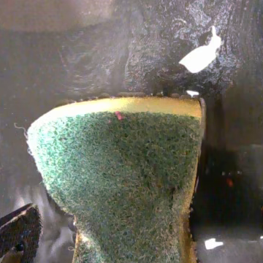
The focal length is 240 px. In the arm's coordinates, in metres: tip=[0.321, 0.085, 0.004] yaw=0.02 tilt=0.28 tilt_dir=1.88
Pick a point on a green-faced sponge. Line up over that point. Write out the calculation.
Green-faced sponge: at (123, 168)
Spot straight below the gripper: (153, 214)
Gap right in the picture ≈ -0.013 m
Gap up in the picture ≈ 0.020 m
Picture right, in the arm's axes = (cos(yaw), sin(yaw)) = (cos(0.02), sin(0.02)) = (1.000, 0.020)
Picture up, in the arm's axes = (-sin(yaw), cos(yaw)) = (-0.020, 1.000)
Move = gap right × picture right + gap up × picture up = -0.013 × (1.000, 0.020) + 0.020 × (-0.020, 1.000) = (-0.013, 0.020) m
Target = tip + move = (0.321, 0.085) + (-0.013, 0.020) = (0.308, 0.105) m
Distance to move = √((-0.013)² + 0.020²) = 0.024 m
Already lined up (within 0.02 m)? 0.024 ≥ 0.02, so no
